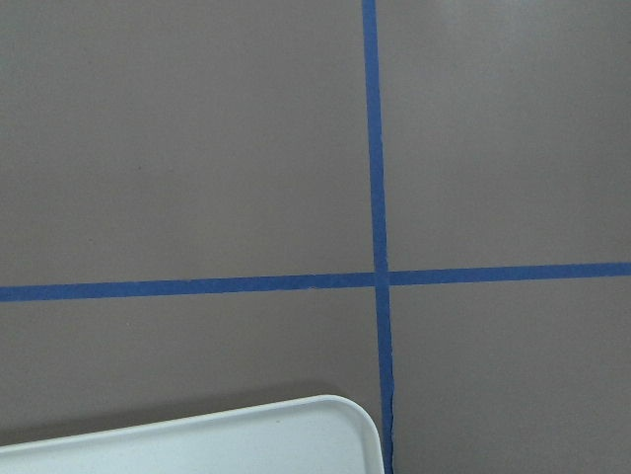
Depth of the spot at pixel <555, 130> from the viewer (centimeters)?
It's roughly 34.2 cm from the lens.
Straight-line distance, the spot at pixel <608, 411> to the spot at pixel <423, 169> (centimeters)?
Looks like 22.0 cm.
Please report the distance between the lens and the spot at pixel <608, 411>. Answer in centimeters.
The spot at pixel <608, 411> sits about 32.9 cm away.
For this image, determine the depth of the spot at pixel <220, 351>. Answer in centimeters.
30.9 cm from the camera.
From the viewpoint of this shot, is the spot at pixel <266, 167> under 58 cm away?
Yep.
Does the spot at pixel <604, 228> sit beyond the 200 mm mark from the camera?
Yep.
